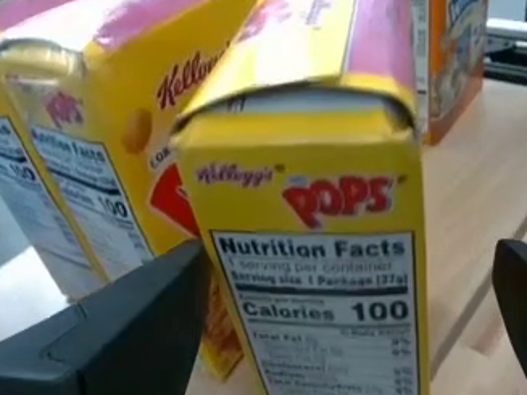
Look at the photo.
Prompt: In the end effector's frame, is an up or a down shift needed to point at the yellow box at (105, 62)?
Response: up

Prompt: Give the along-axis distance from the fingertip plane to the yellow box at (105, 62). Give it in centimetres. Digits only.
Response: 2.5

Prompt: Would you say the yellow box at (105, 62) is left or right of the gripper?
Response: left

